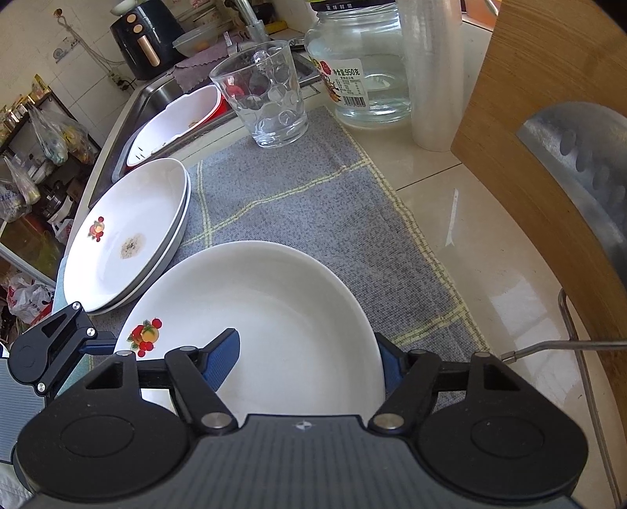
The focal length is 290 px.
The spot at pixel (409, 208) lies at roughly 20 centimeters from the camera.
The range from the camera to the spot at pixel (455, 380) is 8 centimeters.
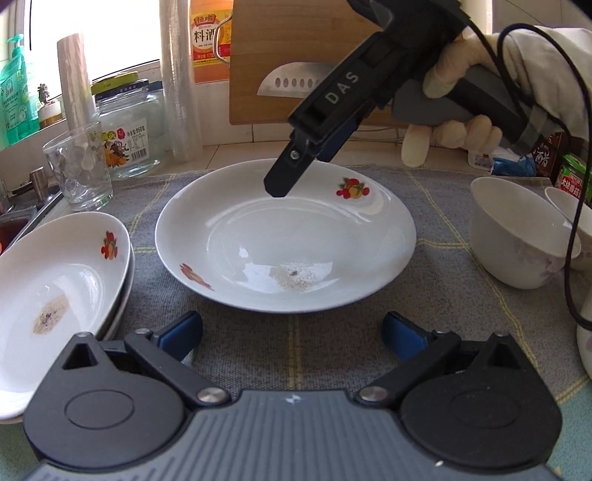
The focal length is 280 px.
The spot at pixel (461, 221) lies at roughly 24 centimeters from the camera.
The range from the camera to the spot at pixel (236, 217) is 23 centimeters.
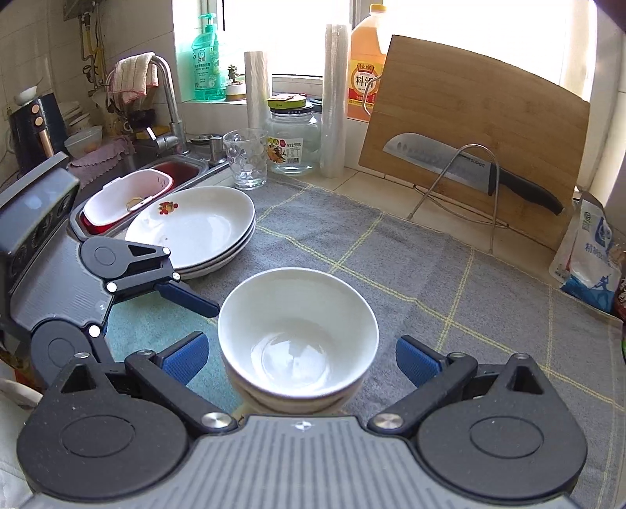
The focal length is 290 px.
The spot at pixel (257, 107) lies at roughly 54 centimeters from the camera.
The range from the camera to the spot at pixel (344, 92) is 44 centimeters.
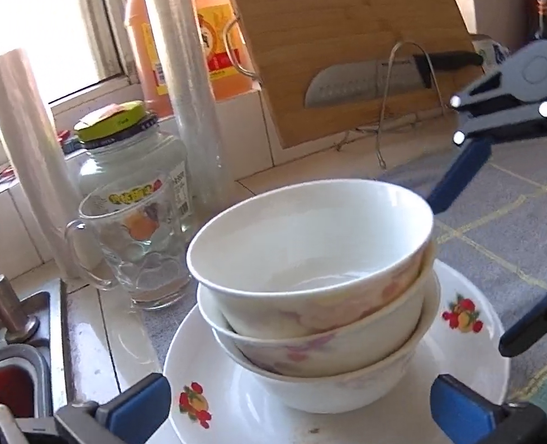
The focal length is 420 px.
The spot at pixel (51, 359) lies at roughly 30 centimeters from the camera.
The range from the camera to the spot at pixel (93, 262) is 39 centimeters.
